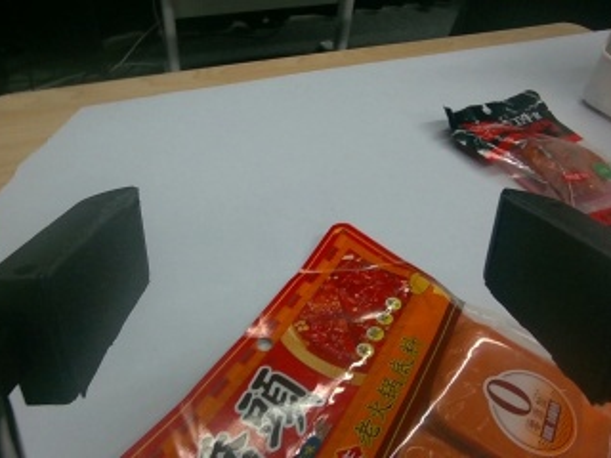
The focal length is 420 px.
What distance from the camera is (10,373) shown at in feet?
0.199

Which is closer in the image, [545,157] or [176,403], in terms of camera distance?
[176,403]

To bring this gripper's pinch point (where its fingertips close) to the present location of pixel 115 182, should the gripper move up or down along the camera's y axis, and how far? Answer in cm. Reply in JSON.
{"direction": "up", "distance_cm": 2.8}

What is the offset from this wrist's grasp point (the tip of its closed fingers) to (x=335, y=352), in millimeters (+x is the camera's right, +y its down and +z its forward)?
(13, 65, 95)

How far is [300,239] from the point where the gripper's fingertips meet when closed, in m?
0.154

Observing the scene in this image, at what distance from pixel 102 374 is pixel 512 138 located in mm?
323

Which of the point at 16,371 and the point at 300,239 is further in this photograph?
the point at 300,239

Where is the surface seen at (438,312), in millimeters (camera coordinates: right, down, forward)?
(69, 43, 218)

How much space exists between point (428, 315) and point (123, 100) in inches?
12.57

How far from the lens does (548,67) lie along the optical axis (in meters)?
0.482

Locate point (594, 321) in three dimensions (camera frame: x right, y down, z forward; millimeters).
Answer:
(49, 16, 72)

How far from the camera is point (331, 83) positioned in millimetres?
409

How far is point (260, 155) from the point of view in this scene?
31.6cm

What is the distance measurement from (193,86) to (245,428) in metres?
0.329

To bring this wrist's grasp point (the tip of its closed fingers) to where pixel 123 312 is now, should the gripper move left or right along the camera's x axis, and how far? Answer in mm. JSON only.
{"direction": "left", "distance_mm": 38}

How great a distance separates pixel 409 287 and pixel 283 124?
182 mm

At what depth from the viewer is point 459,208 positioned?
0.296 metres

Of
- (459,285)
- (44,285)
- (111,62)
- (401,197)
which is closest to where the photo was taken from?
(44,285)

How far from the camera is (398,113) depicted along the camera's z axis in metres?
0.379

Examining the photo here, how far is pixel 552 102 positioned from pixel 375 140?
8.35 inches

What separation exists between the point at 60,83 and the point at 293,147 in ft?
5.359

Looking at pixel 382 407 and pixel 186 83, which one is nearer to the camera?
pixel 382 407

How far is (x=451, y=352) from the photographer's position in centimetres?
19.9

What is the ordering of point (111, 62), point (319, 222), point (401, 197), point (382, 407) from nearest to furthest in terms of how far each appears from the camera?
point (382, 407) → point (319, 222) → point (401, 197) → point (111, 62)

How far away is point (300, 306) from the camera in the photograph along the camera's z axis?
8.81 inches

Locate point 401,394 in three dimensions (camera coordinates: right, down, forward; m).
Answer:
(0.043, 0.073, 0.185)

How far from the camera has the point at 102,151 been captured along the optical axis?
301mm
